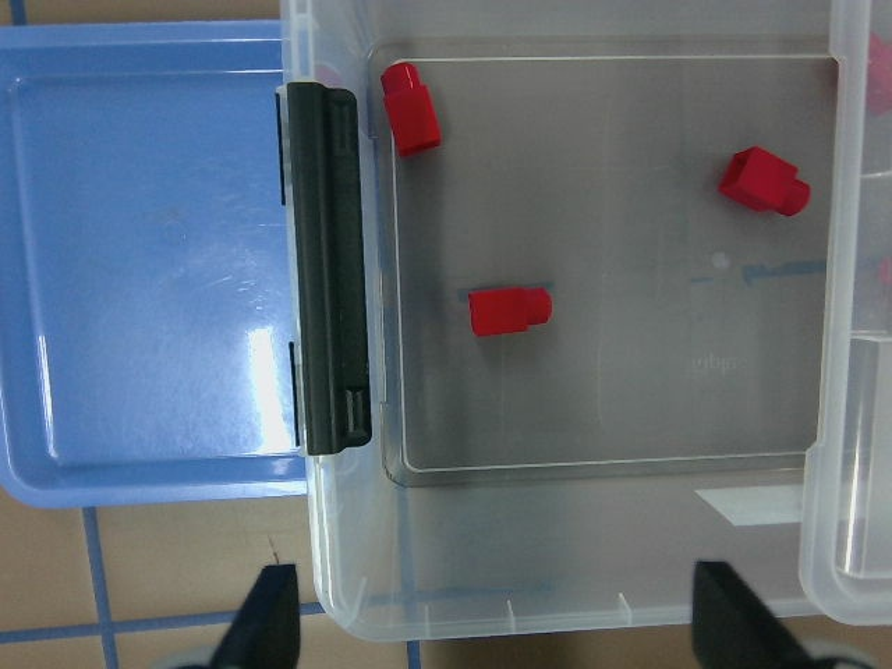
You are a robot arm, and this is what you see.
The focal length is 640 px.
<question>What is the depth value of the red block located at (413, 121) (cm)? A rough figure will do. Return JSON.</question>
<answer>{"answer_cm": 44}</answer>
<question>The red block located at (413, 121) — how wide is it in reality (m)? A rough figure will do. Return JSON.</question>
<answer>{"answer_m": 0.03}</answer>
